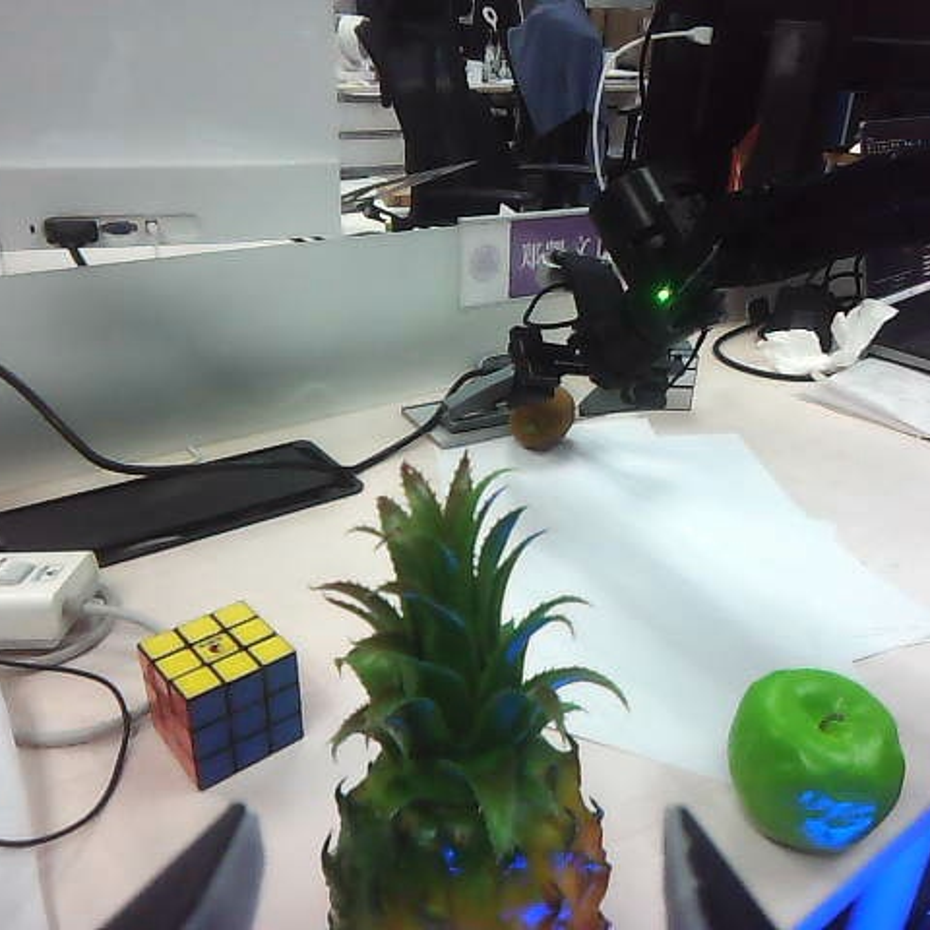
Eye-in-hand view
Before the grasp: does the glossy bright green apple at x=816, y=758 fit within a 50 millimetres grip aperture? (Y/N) N.
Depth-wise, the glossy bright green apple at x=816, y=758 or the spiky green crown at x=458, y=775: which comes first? The spiky green crown.
